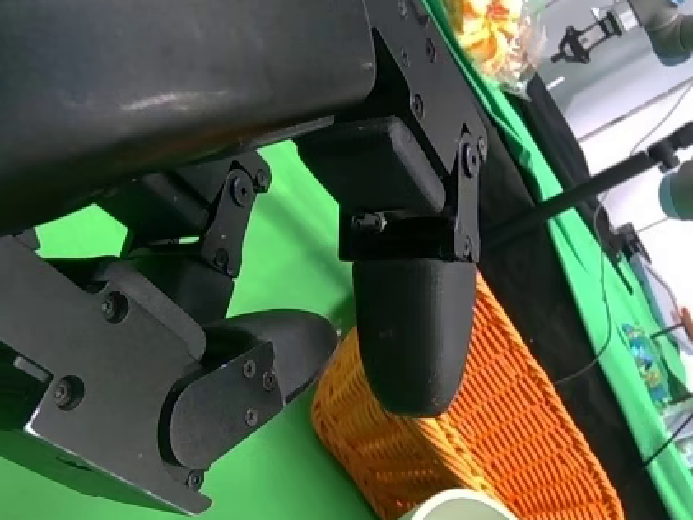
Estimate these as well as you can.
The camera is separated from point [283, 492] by 32.8 cm.
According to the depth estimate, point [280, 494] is 32.5 cm from the camera.
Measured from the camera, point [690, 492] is 93.5 cm away.
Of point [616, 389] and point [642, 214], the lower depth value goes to point [616, 389].
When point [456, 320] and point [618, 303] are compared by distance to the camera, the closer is point [456, 320].
